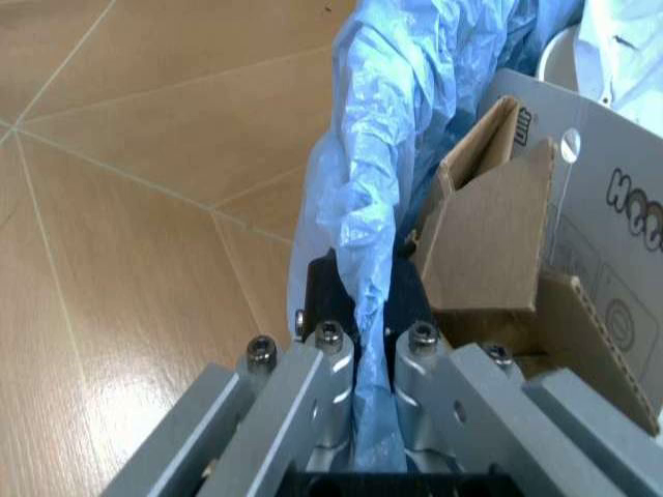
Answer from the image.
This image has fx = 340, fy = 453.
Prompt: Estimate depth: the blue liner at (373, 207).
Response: 10.7 cm

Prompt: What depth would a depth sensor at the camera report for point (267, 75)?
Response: 44.8 cm

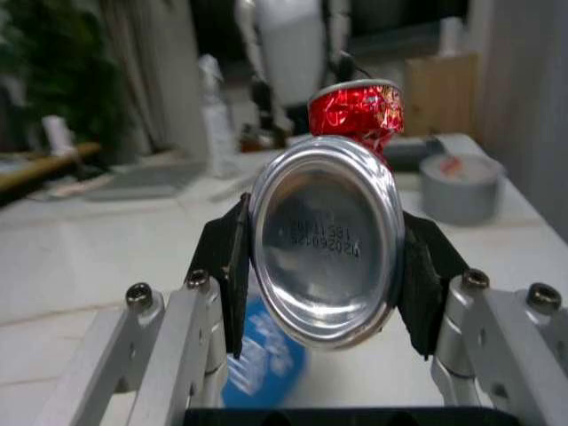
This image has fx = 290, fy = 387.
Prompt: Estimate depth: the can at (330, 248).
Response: 11.6 cm

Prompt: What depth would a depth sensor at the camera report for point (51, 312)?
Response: 43.3 cm

